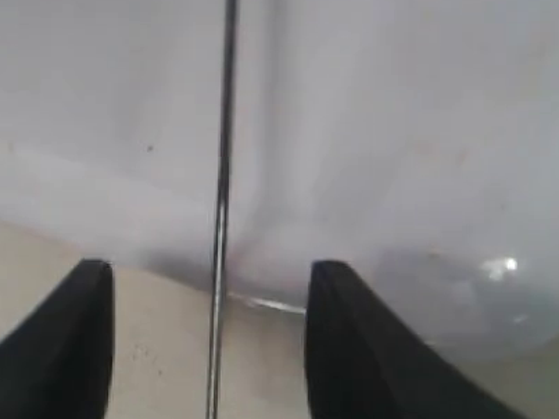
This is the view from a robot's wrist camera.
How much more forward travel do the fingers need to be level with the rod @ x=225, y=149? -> Close to 2 cm.
